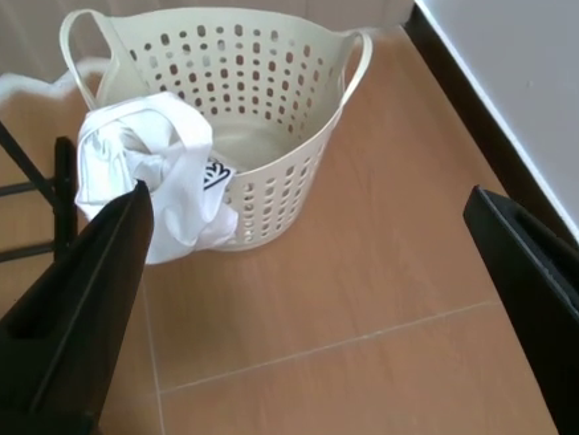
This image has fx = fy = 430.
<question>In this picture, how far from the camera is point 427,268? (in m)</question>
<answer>I'd say 0.90 metres.</answer>
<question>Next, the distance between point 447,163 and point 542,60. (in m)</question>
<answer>Close to 0.29 metres.</answer>
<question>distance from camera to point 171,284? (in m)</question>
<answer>About 0.85 metres from the camera.</answer>
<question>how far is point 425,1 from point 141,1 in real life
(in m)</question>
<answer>Just about 0.75 metres.</answer>
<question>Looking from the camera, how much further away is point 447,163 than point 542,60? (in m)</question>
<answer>Depth difference is 0.19 metres.</answer>
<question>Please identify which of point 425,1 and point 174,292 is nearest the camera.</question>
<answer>Point 174,292, it seems.</answer>
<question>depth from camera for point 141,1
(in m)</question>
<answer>1.01 metres.</answer>
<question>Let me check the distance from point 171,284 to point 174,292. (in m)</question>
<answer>About 0.02 metres apart.</answer>
